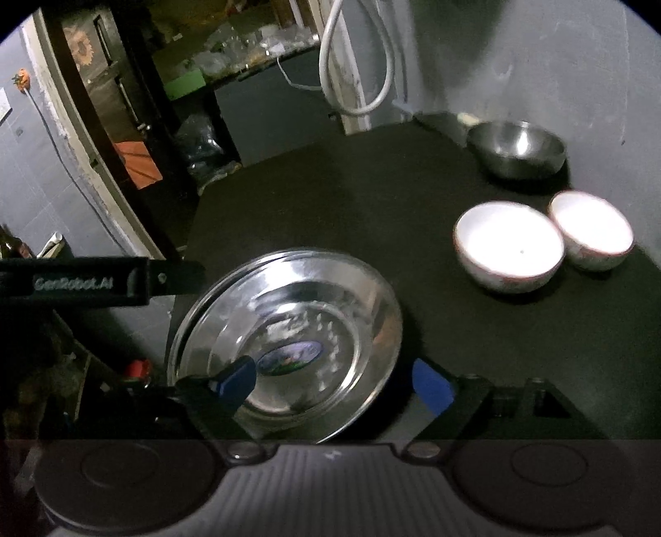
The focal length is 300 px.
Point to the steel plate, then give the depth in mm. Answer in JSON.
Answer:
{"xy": [289, 323], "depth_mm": 229}

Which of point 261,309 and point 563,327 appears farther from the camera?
point 261,309

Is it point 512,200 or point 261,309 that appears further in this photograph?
point 512,200

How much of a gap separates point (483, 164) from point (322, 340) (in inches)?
10.43

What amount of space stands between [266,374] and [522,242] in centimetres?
22.7

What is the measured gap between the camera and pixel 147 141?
1.204 m

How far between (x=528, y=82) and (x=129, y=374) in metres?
1.394

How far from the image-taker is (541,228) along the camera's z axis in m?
0.204

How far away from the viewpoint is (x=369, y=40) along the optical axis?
561 mm

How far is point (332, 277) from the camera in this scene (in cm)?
22.6

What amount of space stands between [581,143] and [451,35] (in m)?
0.293

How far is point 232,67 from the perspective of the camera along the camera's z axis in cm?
137.8

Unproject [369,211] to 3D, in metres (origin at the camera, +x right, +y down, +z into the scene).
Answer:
(0.036, -0.081, 0.326)

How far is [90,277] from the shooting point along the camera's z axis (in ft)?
0.354

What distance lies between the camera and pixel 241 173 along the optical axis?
1.657ft

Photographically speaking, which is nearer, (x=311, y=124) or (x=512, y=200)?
(x=512, y=200)

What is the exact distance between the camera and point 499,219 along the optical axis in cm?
22.6

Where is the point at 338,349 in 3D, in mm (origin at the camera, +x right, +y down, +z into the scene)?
(2, 41, 200)
